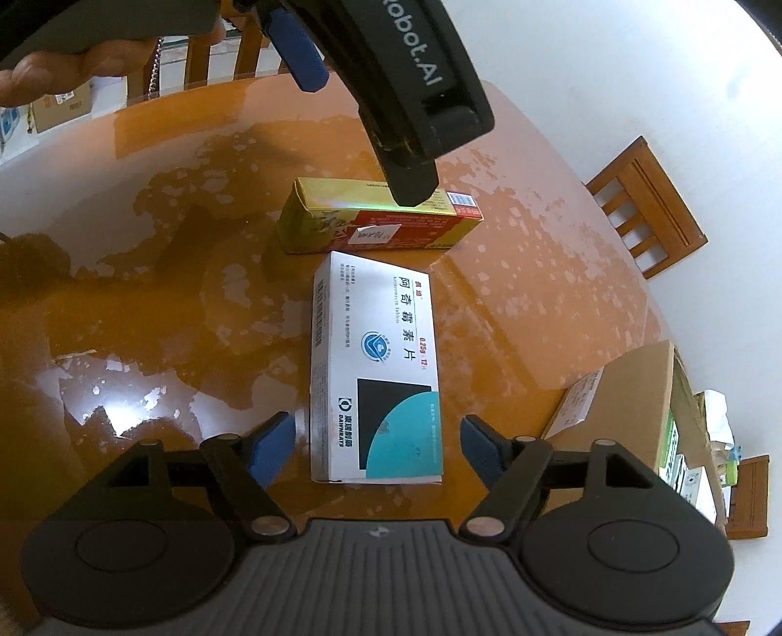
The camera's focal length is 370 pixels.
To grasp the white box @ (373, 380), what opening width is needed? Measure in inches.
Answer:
about 2.5 inches
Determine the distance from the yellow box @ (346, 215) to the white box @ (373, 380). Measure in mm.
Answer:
about 88 millimetres
